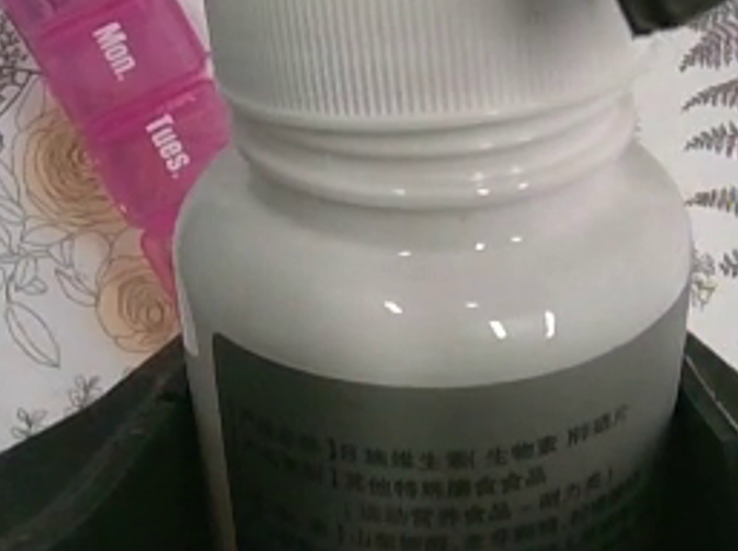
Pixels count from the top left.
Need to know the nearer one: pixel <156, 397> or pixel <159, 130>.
pixel <156, 397>
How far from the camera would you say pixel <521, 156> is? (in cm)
9.0
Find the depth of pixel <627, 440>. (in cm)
10.1
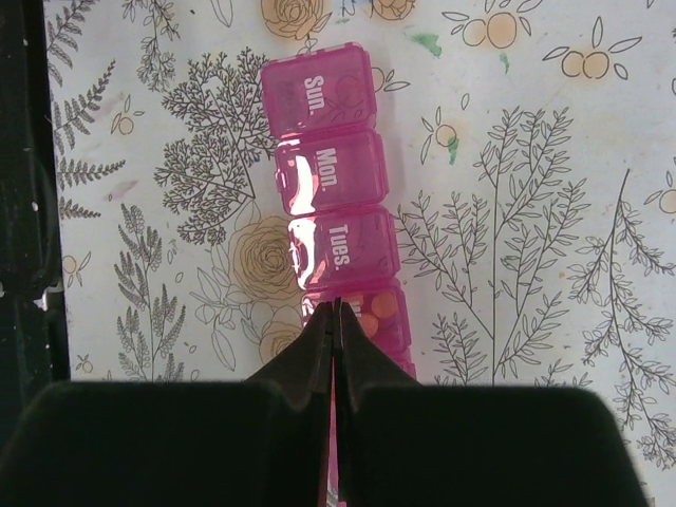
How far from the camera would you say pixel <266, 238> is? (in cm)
18.1
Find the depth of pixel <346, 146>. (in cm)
14.8
